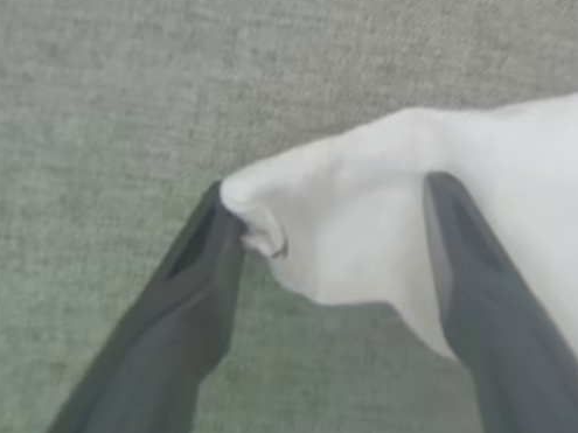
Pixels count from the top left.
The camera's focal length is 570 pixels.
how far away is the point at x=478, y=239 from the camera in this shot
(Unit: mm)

85 millimeters.

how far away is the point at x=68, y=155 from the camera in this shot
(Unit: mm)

115 millimeters.

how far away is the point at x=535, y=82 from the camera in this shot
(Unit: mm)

112 millimeters.

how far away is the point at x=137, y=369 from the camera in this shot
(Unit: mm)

72 millimeters.

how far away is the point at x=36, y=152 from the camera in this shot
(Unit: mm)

115 millimeters.

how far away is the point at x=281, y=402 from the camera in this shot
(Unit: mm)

114 millimeters.

